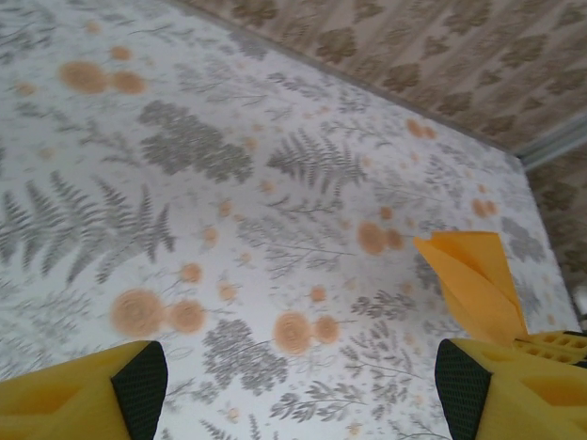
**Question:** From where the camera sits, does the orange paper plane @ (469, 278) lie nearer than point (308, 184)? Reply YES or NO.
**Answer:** YES

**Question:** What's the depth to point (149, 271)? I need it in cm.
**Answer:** Around 32.0 centimeters.

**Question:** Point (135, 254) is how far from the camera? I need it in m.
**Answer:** It's roughly 0.320 meters from the lens.

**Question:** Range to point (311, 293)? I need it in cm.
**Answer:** About 39.6 centimeters from the camera.

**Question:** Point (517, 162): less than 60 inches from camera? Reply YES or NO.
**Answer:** YES

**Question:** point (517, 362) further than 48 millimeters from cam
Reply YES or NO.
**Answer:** YES

